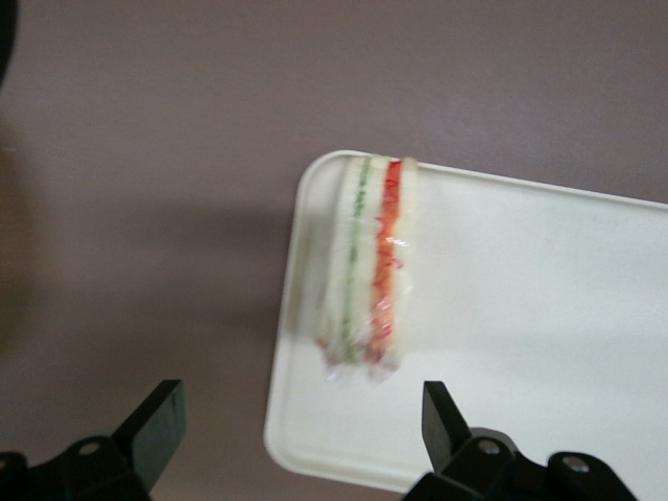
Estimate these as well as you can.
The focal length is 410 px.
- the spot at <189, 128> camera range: 30.2 centimeters
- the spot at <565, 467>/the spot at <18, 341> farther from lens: the spot at <18, 341>
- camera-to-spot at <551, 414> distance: 32.6 centimeters
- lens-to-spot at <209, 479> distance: 36.1 centimeters
